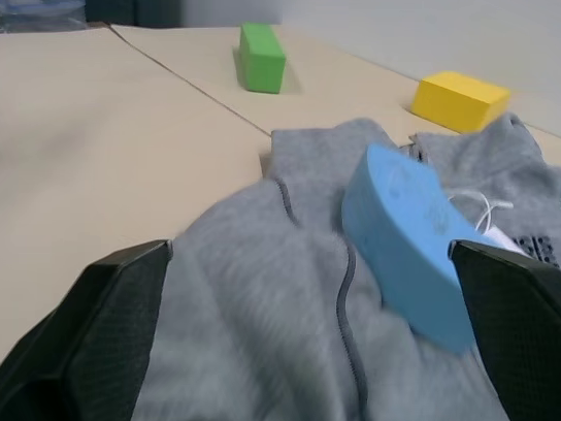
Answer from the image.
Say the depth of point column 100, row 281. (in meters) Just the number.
0.070

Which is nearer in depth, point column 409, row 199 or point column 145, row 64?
point column 409, row 199

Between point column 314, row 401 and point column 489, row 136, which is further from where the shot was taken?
point column 489, row 136

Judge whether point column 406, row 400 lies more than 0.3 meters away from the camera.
no

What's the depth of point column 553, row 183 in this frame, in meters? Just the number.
0.312

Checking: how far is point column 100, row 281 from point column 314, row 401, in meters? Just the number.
0.086

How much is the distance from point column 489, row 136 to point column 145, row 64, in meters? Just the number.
0.389

